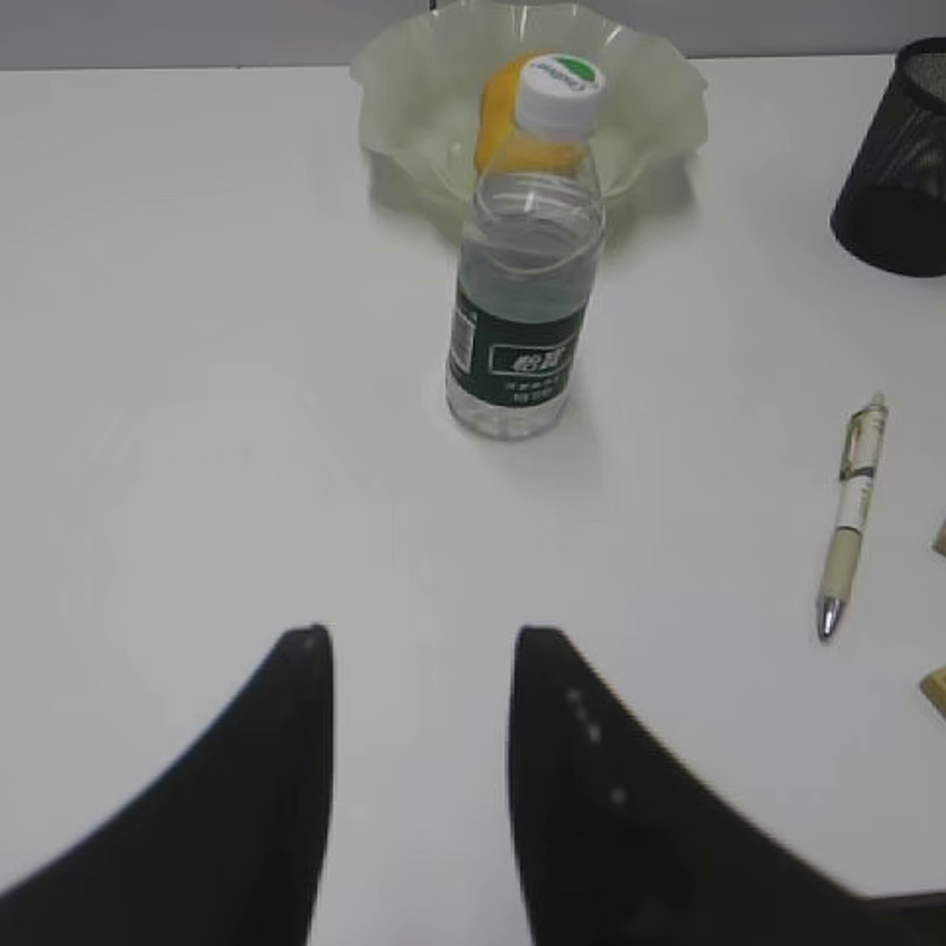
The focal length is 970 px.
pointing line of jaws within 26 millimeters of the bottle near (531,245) Nope.
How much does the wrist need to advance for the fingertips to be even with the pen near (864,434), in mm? 320 millimeters.
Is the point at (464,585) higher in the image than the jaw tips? Yep.
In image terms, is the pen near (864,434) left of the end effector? Nope.
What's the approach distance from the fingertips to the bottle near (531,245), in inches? 10.8 inches.
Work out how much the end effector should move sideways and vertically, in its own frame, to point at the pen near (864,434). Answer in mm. 208 millimeters right, 83 millimeters down.
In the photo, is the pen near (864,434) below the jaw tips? Nope.
